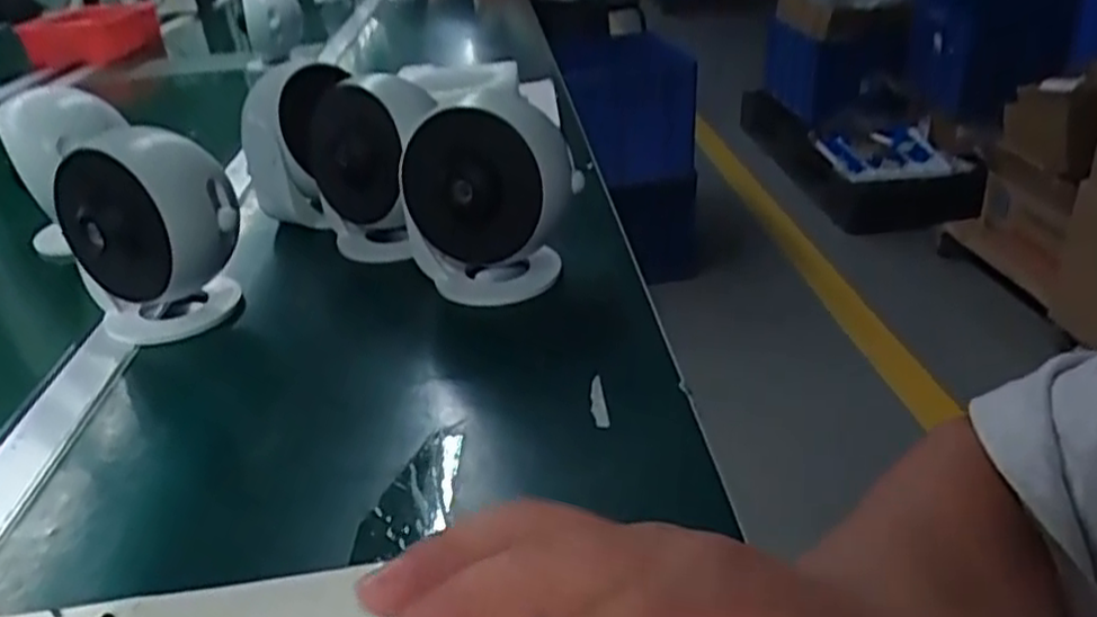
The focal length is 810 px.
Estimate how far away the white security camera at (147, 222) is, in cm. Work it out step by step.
Edges: (143, 125), (143, 346)
Physical span ≈ 15.2 cm
Span in the image = 346 - 125 = 221 px
Depth = focal length · physical span / span in the image = 810 · 15.2 / 221 = 55.7 cm
